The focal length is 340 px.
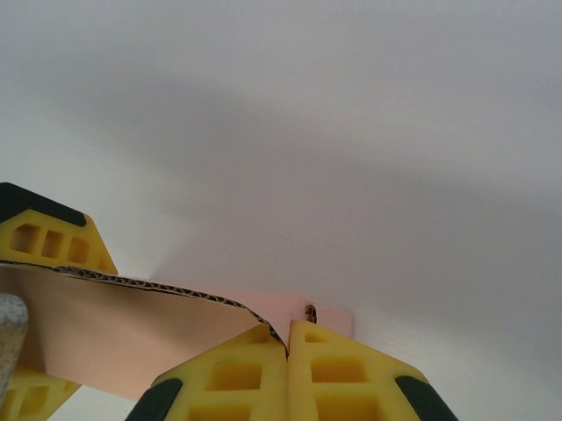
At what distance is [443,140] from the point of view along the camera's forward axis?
0.21 meters

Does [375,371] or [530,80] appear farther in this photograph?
[530,80]

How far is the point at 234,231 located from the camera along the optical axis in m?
0.23

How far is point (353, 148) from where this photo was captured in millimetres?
229

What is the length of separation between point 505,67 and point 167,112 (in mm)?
252

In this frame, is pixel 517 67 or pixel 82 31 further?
pixel 82 31

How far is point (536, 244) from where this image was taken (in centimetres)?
17.9

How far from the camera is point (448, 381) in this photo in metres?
0.17

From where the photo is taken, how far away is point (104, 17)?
14.62 inches

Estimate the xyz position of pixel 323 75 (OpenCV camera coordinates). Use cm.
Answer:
(3.0, -10.0, 25.6)

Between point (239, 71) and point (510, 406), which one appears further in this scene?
point (239, 71)

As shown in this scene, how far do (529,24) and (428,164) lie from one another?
4.65 inches

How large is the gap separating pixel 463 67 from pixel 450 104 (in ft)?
0.10

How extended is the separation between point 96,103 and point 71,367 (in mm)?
278

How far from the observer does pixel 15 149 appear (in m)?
0.34

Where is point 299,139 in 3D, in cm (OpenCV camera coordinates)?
(1.2, -5.0, 24.4)

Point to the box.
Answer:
(132, 329)

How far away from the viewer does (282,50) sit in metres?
0.28
